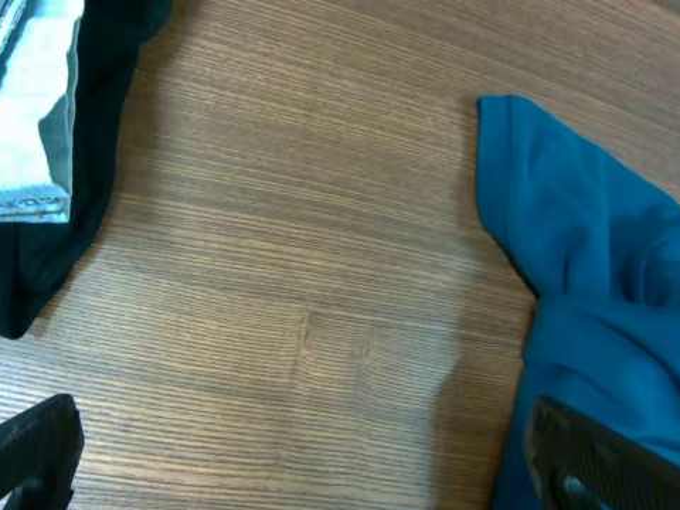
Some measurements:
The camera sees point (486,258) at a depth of 28.9 centimeters.
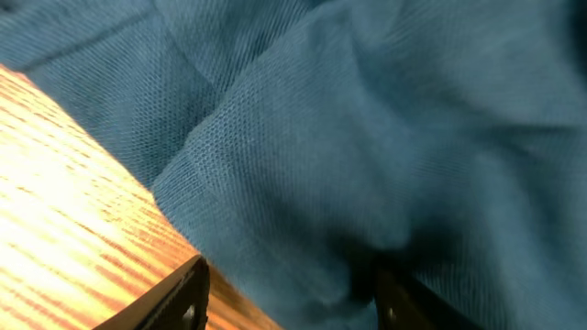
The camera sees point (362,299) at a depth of 9.4 centimeters.
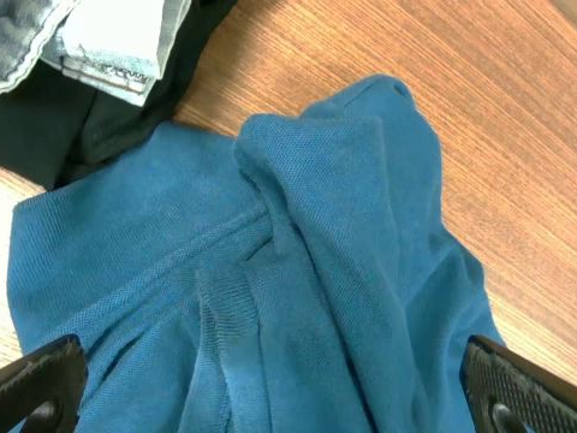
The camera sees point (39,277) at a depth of 16.9 centimeters.
